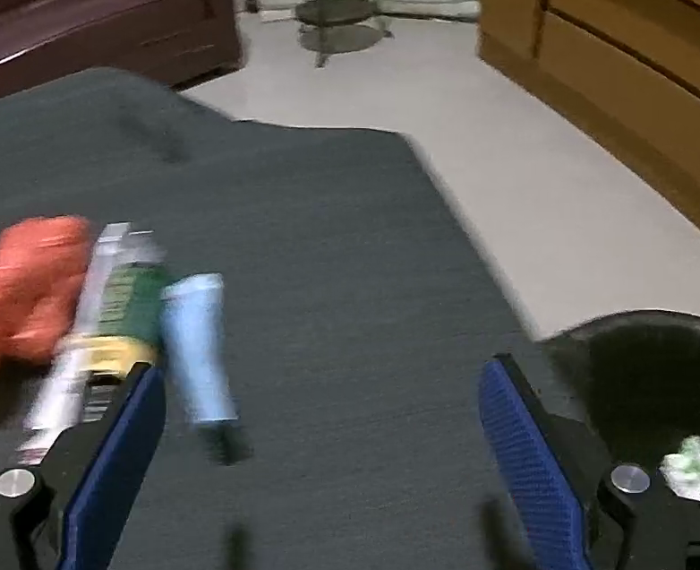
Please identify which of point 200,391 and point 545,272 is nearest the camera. Point 200,391
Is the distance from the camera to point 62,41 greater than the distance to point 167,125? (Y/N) Y
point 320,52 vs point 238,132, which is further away Point 320,52
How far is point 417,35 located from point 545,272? 116.8cm
